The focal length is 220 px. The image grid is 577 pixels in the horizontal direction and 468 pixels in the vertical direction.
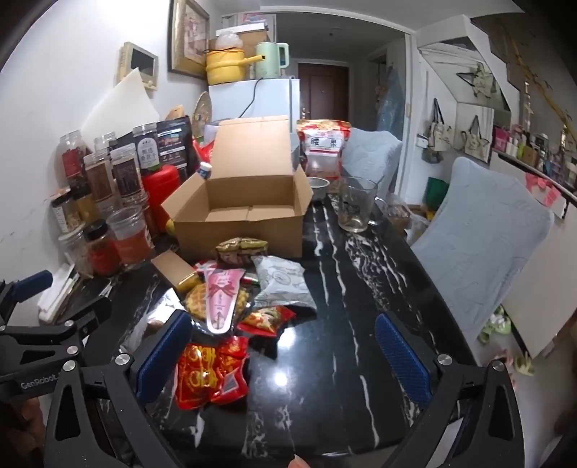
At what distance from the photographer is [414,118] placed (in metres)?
1.54

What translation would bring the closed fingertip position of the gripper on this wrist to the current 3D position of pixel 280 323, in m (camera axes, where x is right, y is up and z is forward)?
(-0.006, -0.062, 0.141)

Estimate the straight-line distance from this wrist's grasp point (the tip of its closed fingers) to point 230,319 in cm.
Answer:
15.0

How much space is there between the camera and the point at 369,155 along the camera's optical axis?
84.5 centimetres

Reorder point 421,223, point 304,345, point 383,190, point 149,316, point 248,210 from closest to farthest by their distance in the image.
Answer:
point 149,316, point 304,345, point 248,210, point 383,190, point 421,223

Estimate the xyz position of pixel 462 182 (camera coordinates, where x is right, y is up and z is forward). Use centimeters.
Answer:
(60.8, 21.6, 55.5)

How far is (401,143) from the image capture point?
646 mm

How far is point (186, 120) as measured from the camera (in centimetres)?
50.4

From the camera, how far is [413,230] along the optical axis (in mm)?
1589

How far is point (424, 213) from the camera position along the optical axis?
2.03 m

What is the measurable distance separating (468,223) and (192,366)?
0.79 m

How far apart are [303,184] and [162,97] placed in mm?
777

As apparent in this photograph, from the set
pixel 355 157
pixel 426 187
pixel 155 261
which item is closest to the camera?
pixel 155 261

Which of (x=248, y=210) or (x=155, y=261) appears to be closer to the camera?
(x=155, y=261)

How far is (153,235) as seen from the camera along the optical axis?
0.45 metres

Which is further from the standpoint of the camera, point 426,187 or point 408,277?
point 426,187

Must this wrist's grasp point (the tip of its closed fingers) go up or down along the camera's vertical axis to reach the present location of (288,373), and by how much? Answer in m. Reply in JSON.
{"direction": "down", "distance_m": 0.113}

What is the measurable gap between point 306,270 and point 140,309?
0.29 metres

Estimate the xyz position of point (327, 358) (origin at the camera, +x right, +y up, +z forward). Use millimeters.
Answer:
(54, -139, 245)

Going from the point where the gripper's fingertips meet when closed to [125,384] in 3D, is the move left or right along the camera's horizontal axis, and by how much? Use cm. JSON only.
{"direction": "left", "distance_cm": 5.4}

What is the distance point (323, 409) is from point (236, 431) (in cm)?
9.6

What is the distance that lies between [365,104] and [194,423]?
3860 millimetres

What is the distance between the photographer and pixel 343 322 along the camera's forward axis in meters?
0.29

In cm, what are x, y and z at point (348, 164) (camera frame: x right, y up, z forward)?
(30.6, 38.9, 98.0)

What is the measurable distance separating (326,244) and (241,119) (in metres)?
0.50

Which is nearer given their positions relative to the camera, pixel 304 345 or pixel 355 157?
pixel 304 345

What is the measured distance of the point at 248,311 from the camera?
0.31 metres
